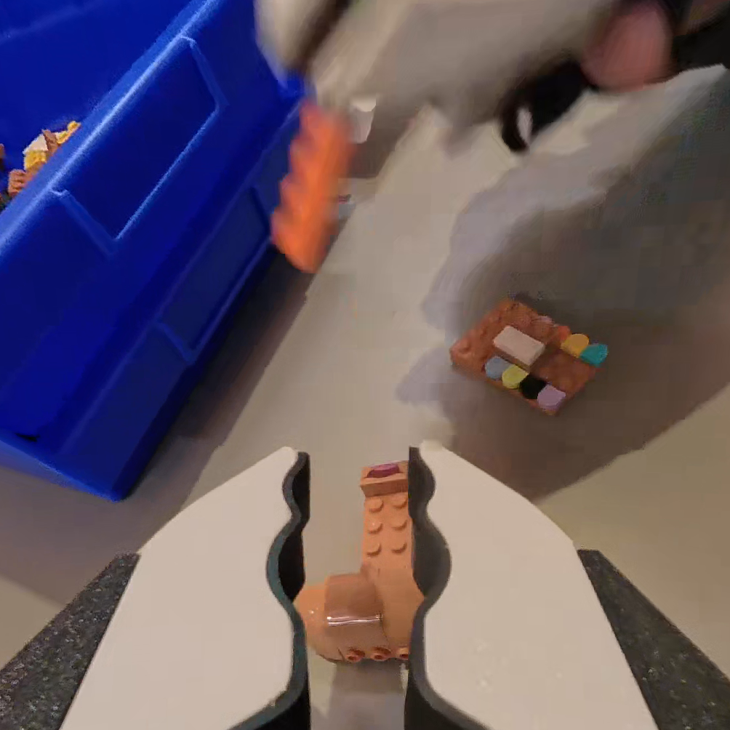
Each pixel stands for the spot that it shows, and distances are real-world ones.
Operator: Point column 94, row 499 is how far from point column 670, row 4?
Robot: Looks like 24.4 cm.
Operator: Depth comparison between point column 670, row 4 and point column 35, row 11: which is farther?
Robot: Point column 35, row 11, by depth.
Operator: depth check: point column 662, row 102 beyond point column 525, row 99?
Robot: yes
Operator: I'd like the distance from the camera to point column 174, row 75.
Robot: Somewhere near 21.8 cm.
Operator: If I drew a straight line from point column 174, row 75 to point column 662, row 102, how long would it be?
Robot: Just about 21.4 cm.
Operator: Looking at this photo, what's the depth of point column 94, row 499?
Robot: Roughly 23.8 cm from the viewpoint.
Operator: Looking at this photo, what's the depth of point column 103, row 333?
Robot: I'd say 21.0 cm.
